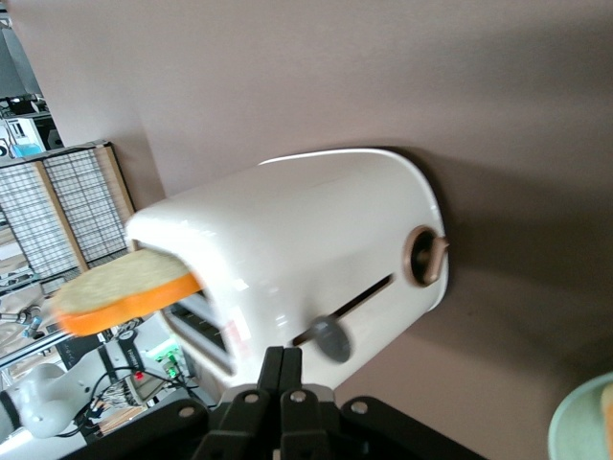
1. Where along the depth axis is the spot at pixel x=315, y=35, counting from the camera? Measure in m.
approx. 0.289 metres
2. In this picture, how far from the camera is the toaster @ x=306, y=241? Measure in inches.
approx. 7.5 inches
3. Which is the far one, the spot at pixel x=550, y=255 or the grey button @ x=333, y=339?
the spot at pixel x=550, y=255
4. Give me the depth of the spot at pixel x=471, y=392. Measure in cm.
approx. 30.5 centimetres
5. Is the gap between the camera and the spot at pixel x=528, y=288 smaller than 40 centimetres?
yes
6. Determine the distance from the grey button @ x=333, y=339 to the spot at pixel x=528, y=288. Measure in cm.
approx. 14.8 centimetres
